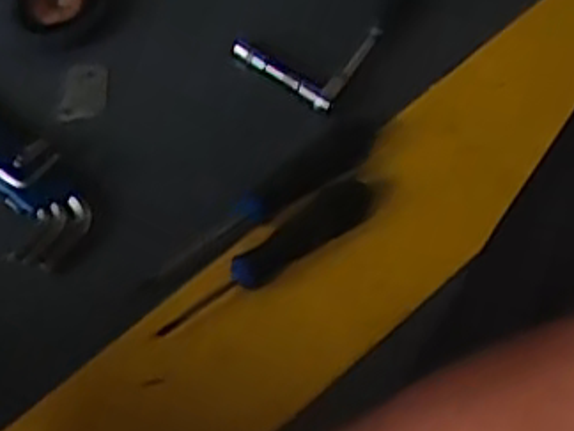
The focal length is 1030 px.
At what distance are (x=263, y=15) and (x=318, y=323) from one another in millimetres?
289

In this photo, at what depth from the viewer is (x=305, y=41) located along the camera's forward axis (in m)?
0.84

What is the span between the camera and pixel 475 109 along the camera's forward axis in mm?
718

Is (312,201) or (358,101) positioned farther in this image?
(358,101)

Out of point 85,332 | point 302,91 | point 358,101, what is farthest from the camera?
point 358,101

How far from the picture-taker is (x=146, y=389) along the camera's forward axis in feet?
1.95

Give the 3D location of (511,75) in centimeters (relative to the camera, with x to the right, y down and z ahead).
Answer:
(15.7, -9.8, 72.5)

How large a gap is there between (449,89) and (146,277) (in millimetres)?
251

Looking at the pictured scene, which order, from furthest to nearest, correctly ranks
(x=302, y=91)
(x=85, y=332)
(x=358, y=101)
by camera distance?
1. (x=358, y=101)
2. (x=302, y=91)
3. (x=85, y=332)

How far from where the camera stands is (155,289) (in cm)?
63.2

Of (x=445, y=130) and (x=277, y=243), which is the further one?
(x=445, y=130)

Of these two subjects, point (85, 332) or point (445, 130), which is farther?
point (445, 130)

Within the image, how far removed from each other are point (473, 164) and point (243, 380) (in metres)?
0.22

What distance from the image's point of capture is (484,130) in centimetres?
71.6

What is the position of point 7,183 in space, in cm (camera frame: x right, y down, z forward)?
(-16.9, -1.9, 61.8)

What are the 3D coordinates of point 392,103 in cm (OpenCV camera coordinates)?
(7.9, -8.4, 77.7)

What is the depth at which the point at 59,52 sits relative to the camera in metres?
0.67

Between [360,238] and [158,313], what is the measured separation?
0.440 feet

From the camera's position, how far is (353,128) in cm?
67.7

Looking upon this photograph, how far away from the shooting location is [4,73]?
67.0 cm

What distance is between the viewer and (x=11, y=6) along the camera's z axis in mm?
660

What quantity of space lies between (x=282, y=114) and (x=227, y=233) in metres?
0.09

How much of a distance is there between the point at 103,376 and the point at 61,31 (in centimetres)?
23.4
